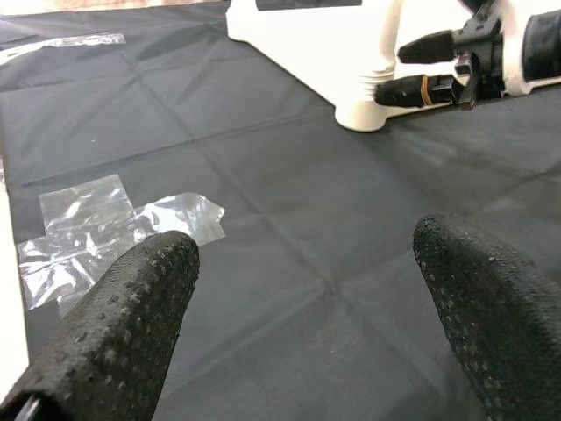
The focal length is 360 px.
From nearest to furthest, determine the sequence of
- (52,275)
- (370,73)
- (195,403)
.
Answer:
(195,403) < (52,275) < (370,73)

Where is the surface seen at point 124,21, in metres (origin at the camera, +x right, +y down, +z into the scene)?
(-0.258, -0.306, 0.582)

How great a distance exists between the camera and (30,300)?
0.205 m

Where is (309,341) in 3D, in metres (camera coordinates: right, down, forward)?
(0.015, 0.075, 0.200)

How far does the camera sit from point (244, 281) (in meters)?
0.226

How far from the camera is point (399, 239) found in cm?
26.1

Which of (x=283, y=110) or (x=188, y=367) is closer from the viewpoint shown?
(x=188, y=367)

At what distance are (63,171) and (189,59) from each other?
10.76 inches

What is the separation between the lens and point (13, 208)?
10.21 inches

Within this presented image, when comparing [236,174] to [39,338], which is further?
[236,174]

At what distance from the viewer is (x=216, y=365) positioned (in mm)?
188

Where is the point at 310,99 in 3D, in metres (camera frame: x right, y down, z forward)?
(0.033, -0.129, 0.424)

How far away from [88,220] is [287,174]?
0.158m

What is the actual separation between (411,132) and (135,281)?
36.4 cm

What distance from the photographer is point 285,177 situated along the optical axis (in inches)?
12.17

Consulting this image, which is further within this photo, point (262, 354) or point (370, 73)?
point (370, 73)

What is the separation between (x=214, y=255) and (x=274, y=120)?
0.634ft

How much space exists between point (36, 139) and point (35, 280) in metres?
0.173

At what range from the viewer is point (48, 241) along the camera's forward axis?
238mm

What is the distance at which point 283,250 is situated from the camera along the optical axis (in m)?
0.247

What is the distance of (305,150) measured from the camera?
342 mm

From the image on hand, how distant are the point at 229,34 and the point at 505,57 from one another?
0.414 metres

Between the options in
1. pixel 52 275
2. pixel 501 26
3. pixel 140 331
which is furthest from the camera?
pixel 501 26
